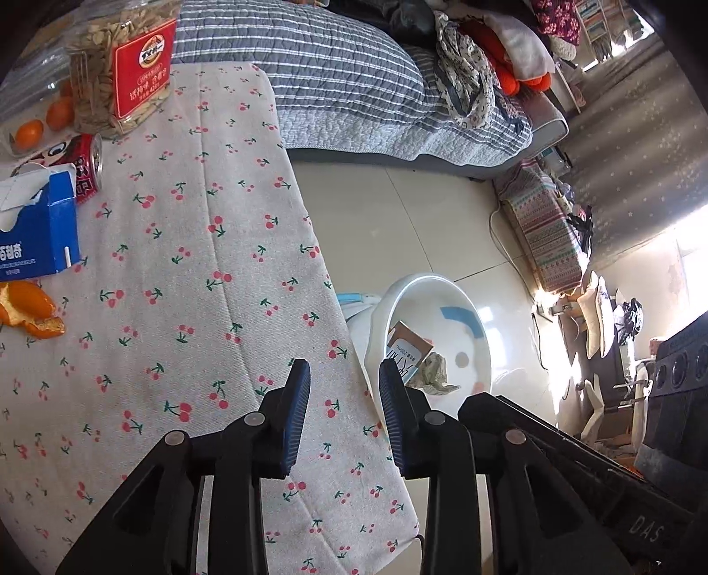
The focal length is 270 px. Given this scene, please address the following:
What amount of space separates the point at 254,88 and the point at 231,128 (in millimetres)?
95

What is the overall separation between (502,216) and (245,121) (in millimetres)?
1232

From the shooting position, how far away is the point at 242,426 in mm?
73

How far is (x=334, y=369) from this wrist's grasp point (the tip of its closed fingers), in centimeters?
7.3

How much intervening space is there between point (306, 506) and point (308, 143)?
22.91 inches

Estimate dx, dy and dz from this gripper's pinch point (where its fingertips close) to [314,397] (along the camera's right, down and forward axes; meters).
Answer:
(-0.022, 0.037, 0.054)

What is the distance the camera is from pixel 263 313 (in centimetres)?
18.4

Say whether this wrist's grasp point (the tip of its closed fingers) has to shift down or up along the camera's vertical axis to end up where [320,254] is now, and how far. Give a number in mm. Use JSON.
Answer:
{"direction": "up", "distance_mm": 71}

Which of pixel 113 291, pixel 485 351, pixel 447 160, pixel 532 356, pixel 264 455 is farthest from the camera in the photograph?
pixel 532 356

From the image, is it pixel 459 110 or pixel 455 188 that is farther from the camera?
pixel 455 188

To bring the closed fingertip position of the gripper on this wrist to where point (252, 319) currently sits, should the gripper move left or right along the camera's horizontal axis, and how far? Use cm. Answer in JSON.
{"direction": "left", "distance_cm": 6.4}

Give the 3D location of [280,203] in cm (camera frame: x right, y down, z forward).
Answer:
(-5.6, -8.1, 21.9)

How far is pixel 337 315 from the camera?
216 mm

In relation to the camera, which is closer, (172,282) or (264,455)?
(264,455)

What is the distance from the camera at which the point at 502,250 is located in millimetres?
1002

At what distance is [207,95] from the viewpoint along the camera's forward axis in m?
0.206

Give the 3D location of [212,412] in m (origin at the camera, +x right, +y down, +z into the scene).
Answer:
(-0.084, 0.072, 0.146)

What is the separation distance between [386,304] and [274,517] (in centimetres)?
19.7

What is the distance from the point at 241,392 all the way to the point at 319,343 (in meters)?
0.069

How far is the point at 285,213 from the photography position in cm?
21.9

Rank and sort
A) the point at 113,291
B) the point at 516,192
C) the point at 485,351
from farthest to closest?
the point at 516,192 > the point at 485,351 > the point at 113,291

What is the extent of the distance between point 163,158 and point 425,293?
0.989 ft

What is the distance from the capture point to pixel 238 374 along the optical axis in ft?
0.531

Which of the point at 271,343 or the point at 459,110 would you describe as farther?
the point at 459,110

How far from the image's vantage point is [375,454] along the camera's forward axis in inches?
7.59

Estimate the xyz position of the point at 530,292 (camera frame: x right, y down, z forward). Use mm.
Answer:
(843, -25, 1040)

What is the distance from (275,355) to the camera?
0.591ft
